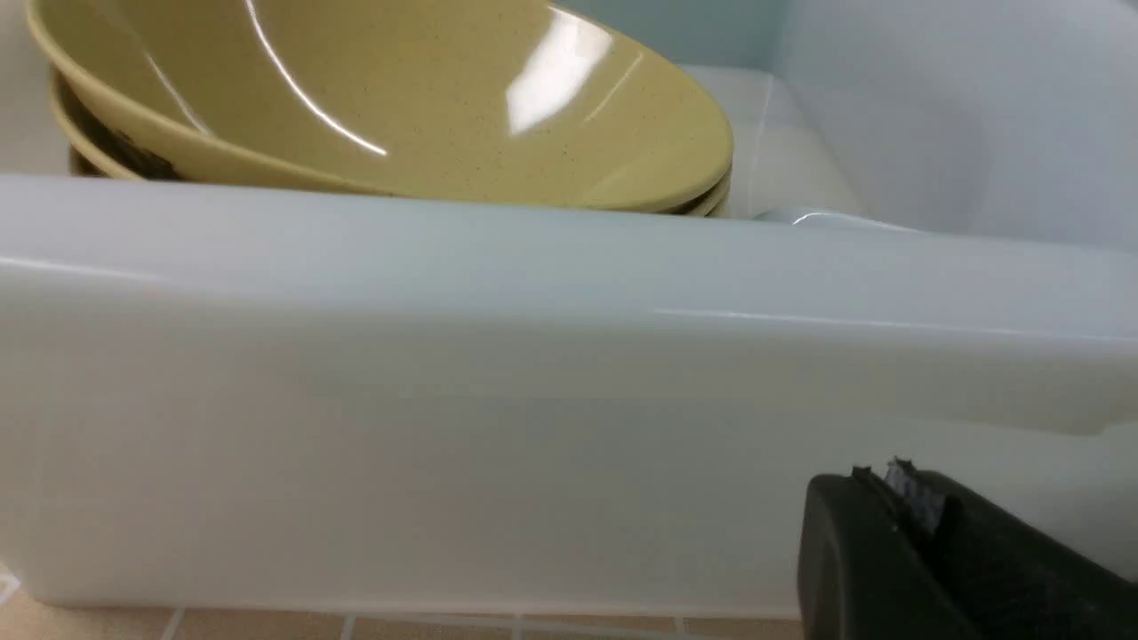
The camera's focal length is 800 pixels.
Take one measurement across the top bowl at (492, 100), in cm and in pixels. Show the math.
True span ≈ 19.5 cm
Edge pixels: (67, 76), (722, 112)
Apparent span = √((722 − 67)² + (112 − 76)²) = 656 px
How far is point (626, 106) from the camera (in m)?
0.33
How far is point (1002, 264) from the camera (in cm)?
14.2
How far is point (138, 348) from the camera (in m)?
0.13
